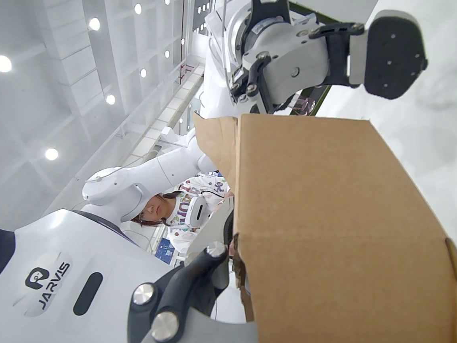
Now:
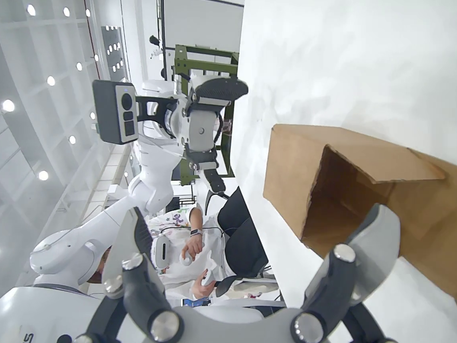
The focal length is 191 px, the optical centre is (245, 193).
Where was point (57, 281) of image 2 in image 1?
[101, 214]
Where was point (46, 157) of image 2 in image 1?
[117, 83]
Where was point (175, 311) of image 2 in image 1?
on the gripper
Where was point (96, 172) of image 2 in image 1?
[156, 111]
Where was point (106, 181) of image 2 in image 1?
[162, 122]
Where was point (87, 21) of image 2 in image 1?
out of view
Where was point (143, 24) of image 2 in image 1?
out of view
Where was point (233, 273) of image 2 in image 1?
hidden
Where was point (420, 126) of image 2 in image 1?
out of view
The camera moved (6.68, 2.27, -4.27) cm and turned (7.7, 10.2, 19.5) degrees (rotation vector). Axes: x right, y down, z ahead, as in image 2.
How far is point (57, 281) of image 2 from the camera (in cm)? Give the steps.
In image 1: (101, 214)
Lens distortion: too large to triangulate
Depth by eye ≈ 39.6 cm
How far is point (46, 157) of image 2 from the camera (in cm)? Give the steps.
In image 1: (117, 83)
Lens distortion: too large to triangulate
Depth by eye ≈ 401.5 cm
